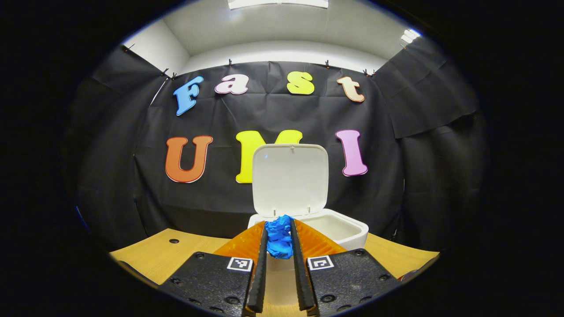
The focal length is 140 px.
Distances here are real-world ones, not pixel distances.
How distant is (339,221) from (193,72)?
1288mm

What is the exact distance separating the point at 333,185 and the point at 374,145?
1.282 ft

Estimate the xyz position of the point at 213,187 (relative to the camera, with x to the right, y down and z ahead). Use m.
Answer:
(-0.316, 0.140, 0.607)

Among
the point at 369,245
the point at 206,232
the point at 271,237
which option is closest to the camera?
the point at 271,237

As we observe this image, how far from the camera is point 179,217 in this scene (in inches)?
21.23

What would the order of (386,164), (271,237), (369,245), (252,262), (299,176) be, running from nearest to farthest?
(252,262)
(271,237)
(299,176)
(369,245)
(386,164)

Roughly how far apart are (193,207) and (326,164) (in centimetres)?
63.7

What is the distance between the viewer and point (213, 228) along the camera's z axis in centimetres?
55.7

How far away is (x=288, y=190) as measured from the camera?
0.320 meters

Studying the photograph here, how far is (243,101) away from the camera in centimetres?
73.4

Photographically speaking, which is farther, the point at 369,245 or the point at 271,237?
the point at 369,245

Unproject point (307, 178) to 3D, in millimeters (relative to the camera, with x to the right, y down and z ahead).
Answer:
(64, 46, 325)

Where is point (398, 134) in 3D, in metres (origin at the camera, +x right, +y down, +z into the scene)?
(0.769, -0.198, 0.655)

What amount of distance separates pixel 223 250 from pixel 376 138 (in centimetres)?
92.7

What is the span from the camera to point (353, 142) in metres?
0.709

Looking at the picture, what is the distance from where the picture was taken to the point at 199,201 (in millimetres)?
576

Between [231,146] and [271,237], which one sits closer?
[271,237]

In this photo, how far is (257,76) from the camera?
0.781 m

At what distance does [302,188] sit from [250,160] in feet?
1.323

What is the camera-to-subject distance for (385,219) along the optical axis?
594 millimetres

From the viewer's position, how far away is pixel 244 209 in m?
0.597

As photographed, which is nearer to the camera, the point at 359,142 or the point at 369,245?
the point at 369,245

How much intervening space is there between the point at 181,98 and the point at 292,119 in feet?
2.506
